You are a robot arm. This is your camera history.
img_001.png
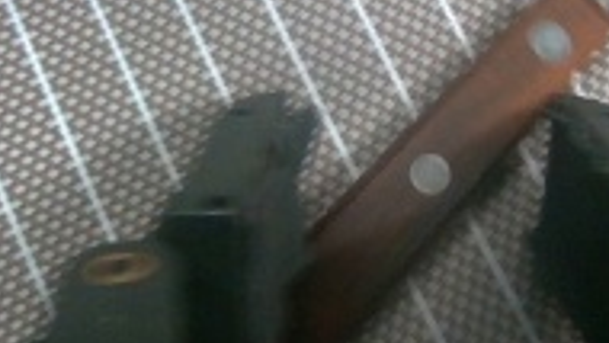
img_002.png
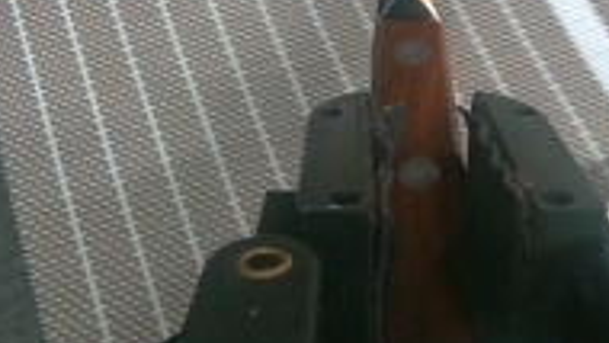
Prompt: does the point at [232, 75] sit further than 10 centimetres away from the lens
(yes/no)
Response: Yes

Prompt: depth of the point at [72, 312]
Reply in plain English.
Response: Judging by eye, the point at [72, 312] is 16.9 centimetres from the camera.

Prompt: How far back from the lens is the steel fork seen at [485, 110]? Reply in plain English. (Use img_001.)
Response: From where the picture was taken, the steel fork seen at [485, 110] is about 9.1 centimetres away.

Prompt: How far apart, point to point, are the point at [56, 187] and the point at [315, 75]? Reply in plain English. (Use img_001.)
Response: The Euclidean distance from the point at [56, 187] to the point at [315, 75] measures 4.4 centimetres.

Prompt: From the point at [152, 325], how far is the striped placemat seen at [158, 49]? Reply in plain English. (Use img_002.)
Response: The Euclidean distance from the point at [152, 325] to the striped placemat seen at [158, 49] measures 7.3 centimetres.

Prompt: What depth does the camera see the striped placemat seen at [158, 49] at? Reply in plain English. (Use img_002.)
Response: The camera sees the striped placemat seen at [158, 49] at a depth of 19.0 centimetres.

